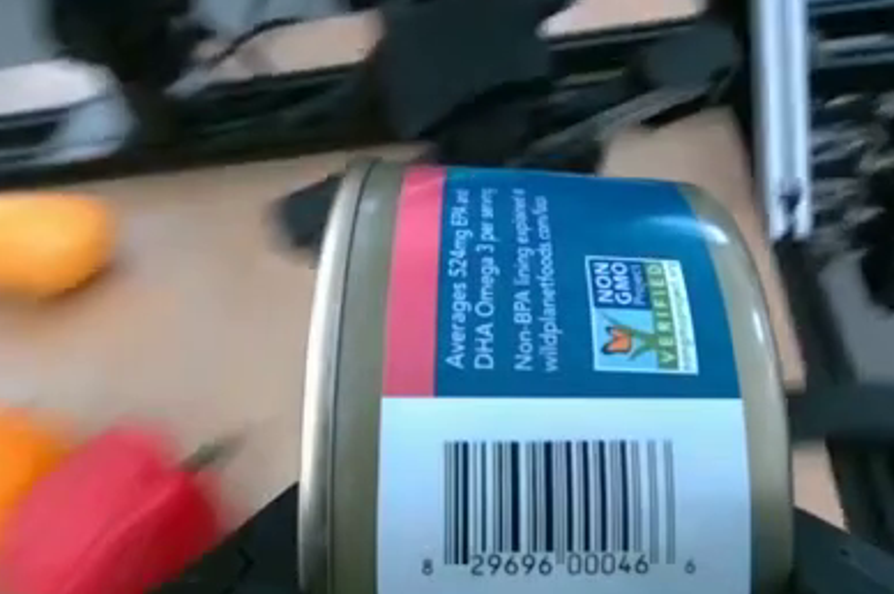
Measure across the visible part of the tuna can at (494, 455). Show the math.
Real size ≈ 4.7 cm
Edges: (302, 455), (789, 455)
Size in the image = 789 - 302 = 487 px
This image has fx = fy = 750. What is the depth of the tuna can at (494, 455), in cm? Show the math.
Distance from the camera = focal length · real size / size in the image = 750 · 4.7 / 487 = 7.2 cm
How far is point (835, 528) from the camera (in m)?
0.08
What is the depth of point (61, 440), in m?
0.32
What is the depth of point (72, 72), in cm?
62.9
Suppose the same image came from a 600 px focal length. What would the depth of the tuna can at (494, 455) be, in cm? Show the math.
Distance from the camera = focal length · real size / size in the image = 600 · 4.7 / 487 = 5.8 cm
